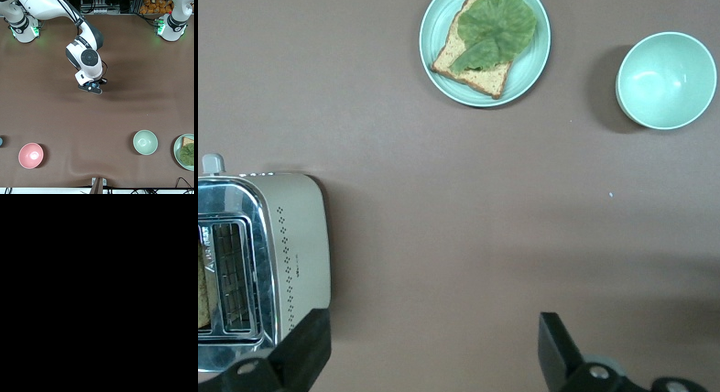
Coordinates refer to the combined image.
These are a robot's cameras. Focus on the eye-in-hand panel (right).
Which of the toaster seen at (254, 266) or the spot at pixel (545, 112) is the shorter distance from the camera?
A. the toaster seen at (254, 266)
B. the spot at pixel (545, 112)
-> A.
Let me know the depth of the spot at pixel (582, 15).
A. 13.1 inches
B. 21.6 inches
C. 4.8 inches
D. 8.0 inches
-> B.
The spot at pixel (453, 209) is it farther from camera than the spot at pixel (612, 386)?
A. No
B. Yes
-> B.
In this picture, how far from the camera is the spot at pixel (698, 252)?
A. 22.5 inches
B. 12.2 inches
C. 3.6 inches
D. 6.7 inches
-> A.
